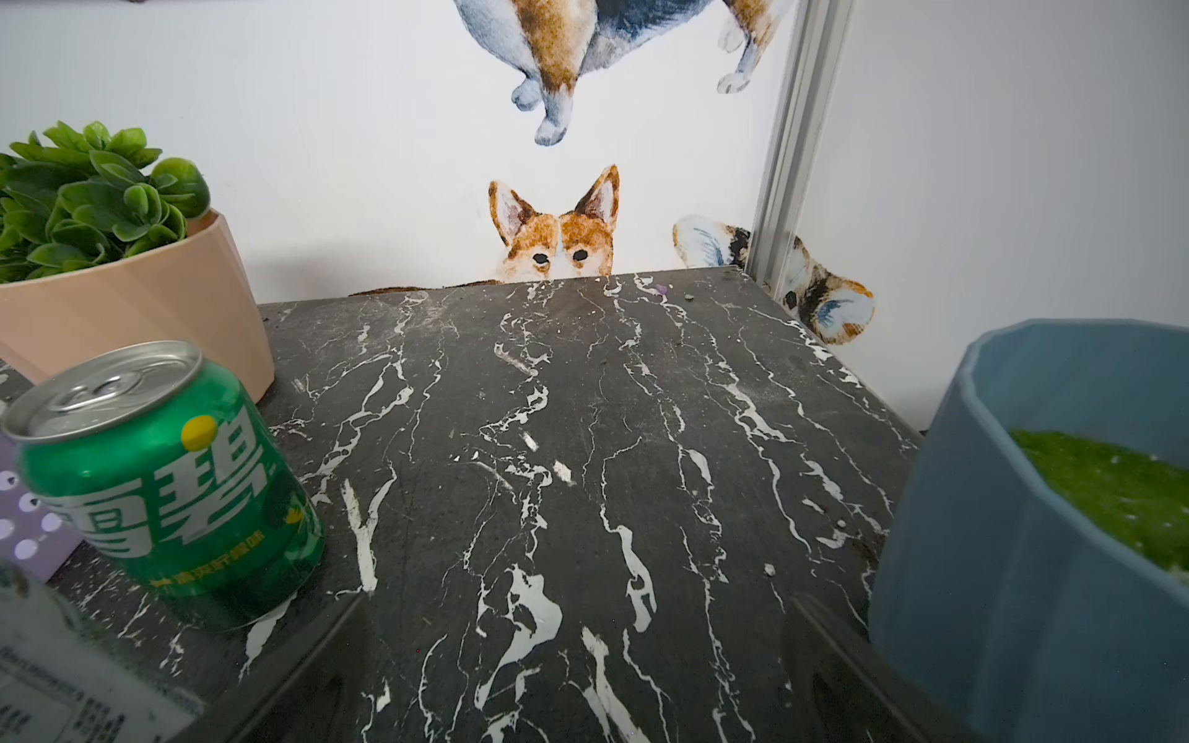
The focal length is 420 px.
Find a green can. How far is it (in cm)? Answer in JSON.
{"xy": [150, 457], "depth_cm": 14.0}
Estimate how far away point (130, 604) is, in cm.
20.7
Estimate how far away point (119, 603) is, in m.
0.207
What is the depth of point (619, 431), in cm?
28.8
